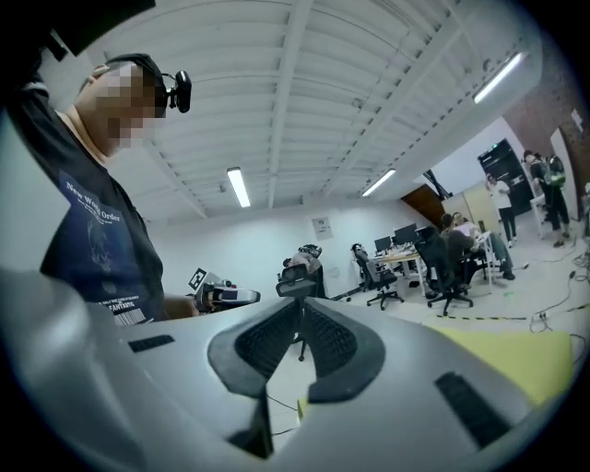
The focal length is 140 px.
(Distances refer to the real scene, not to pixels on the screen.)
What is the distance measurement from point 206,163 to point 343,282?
3713 millimetres

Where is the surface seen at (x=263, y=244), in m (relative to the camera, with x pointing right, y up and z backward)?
(-0.784, -0.293, -3.191)

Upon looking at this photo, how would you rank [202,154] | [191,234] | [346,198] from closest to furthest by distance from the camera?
1. [202,154]
2. [191,234]
3. [346,198]

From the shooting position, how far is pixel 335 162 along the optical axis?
257.8cm

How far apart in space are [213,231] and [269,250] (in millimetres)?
1450

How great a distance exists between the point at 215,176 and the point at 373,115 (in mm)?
2726

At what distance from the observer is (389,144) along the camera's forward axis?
7.122 ft

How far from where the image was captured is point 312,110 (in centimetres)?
139.3

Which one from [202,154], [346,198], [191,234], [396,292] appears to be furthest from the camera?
[346,198]

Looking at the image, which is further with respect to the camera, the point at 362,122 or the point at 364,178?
the point at 364,178

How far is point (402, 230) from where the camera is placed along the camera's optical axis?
2.584 metres

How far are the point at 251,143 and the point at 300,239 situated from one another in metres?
2.303

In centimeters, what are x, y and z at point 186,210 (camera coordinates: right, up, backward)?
(-264.6, 51.9, -282.2)

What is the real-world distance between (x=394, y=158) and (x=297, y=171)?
91.47 inches

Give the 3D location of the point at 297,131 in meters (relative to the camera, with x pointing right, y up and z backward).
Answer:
(0.008, 1.406, -1.693)

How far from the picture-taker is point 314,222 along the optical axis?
351.4 cm

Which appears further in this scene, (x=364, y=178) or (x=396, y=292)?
(x=364, y=178)

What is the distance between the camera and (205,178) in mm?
2107

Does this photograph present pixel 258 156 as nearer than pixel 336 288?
Yes

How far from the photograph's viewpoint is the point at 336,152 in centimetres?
227.7

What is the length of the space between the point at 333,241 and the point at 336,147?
217.5 cm

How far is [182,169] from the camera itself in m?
1.719

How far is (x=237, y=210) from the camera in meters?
3.312
